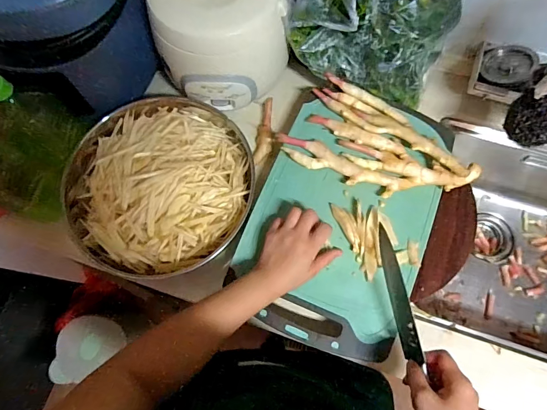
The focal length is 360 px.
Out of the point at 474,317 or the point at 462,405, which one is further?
the point at 474,317

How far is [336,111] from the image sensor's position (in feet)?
2.005

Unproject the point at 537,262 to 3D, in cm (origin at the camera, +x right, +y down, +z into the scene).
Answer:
(58.0, 12.8, 78.6)

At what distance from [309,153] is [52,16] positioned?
0.419m

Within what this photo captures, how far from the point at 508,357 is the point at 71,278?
3.504ft

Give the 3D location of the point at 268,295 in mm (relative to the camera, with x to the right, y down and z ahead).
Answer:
(-7, 126, 497)

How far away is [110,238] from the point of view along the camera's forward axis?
56.8 centimetres

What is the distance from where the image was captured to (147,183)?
0.547 metres

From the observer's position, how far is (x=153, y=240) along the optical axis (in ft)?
1.829

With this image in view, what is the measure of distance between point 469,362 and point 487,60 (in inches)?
20.28

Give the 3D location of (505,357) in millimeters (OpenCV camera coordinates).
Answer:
(357, 235, 550)

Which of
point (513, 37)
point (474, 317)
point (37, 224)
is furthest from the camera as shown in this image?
point (37, 224)

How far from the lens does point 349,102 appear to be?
0.617m

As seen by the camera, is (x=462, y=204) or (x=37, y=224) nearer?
(x=462, y=204)

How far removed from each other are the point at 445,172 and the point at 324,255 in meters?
0.232

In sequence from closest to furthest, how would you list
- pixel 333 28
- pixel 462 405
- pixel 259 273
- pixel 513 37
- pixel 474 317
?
pixel 462 405
pixel 259 273
pixel 333 28
pixel 513 37
pixel 474 317

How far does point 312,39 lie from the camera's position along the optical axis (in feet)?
1.911

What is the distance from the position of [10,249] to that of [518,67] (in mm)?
1123

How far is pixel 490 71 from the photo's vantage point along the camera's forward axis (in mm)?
632

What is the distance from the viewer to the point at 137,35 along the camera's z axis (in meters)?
0.618

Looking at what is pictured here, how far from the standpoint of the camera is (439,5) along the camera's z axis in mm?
560

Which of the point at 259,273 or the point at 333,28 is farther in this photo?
the point at 333,28

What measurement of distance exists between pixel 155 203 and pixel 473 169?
49.2 centimetres
